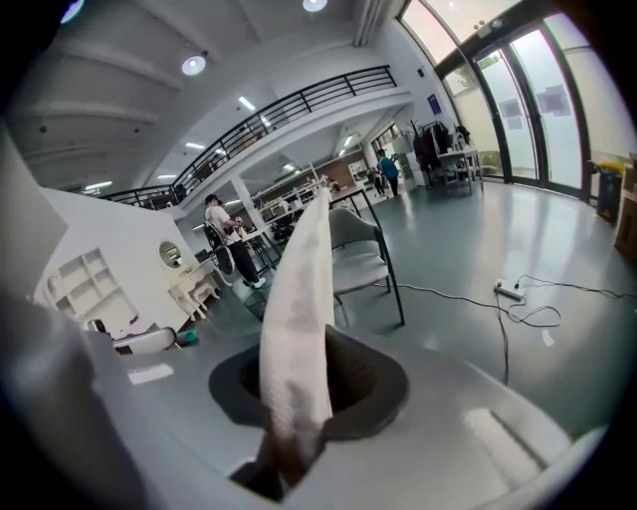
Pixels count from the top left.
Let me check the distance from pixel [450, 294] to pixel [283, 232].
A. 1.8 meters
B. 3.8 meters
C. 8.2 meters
B. 3.8 meters
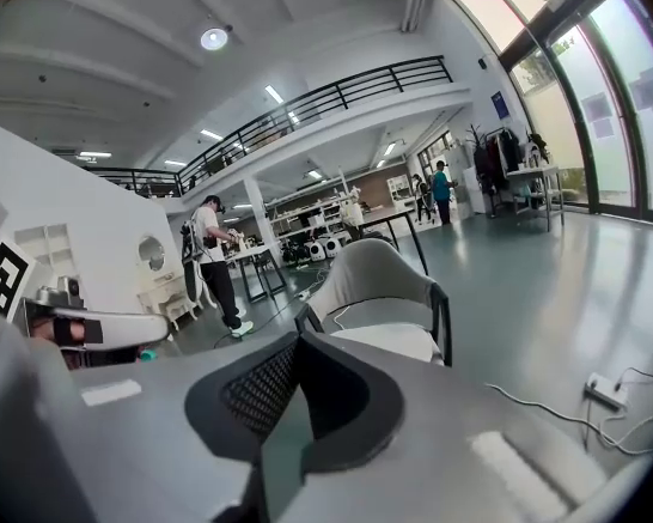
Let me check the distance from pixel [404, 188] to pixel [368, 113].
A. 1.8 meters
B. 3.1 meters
B. 3.1 meters
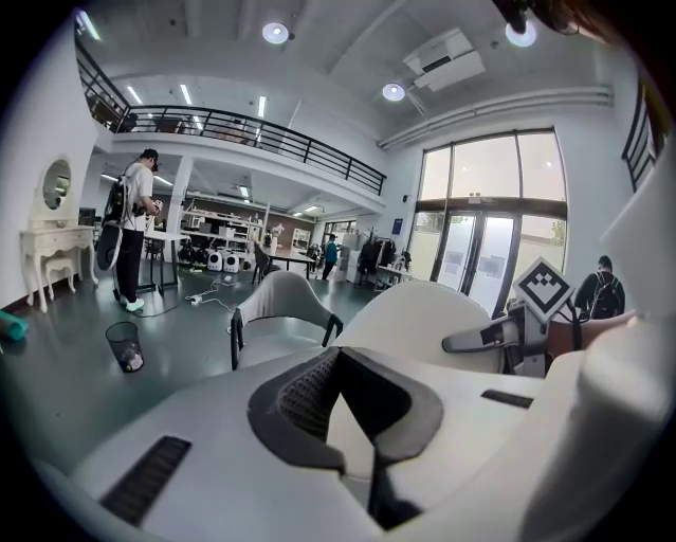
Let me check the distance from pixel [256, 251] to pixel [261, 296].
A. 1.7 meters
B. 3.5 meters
A. 1.7 meters
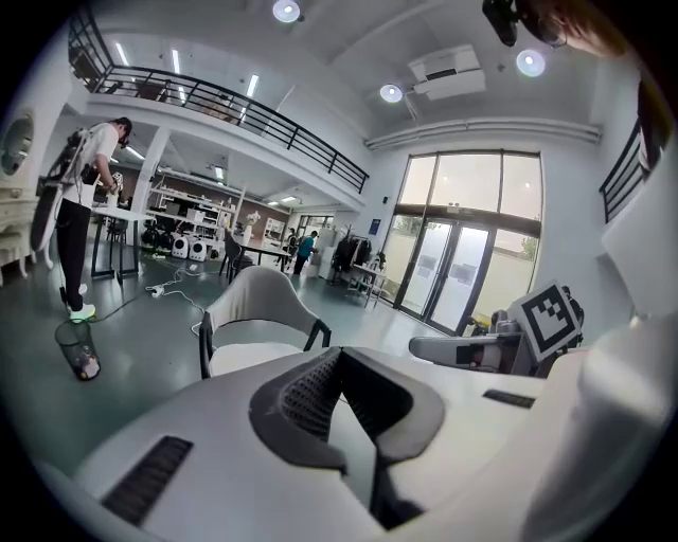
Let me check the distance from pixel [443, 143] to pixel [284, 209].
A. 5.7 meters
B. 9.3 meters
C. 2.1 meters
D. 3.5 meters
A. 5.7 meters
